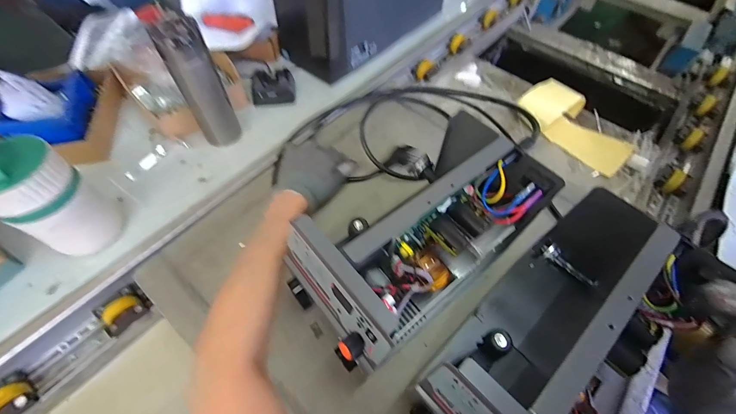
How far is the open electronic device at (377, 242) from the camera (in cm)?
39.8
